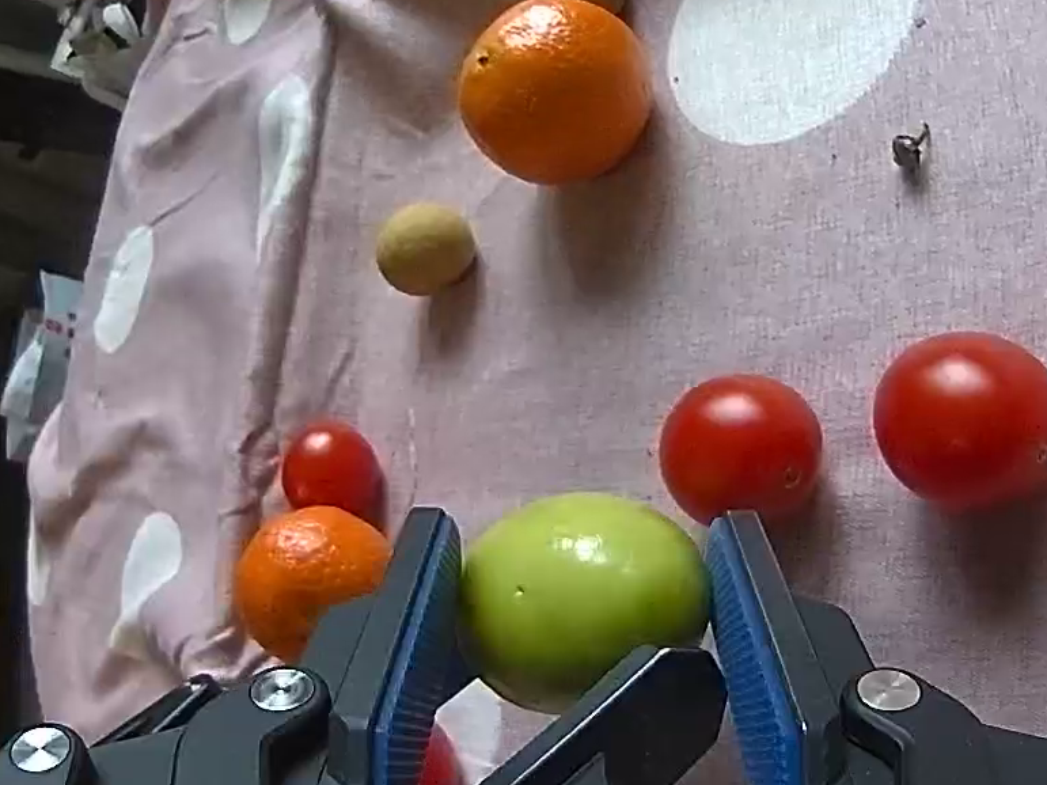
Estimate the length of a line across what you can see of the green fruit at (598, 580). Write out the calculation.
Real size: about 3.4 cm
Opposite edges: (473, 643), (690, 534)
Apparent size = sqrt((690 - 473)^2 + (643 - 534)^2) = 243 px
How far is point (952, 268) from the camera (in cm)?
13.9
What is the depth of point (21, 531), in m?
1.671
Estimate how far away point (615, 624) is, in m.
0.104
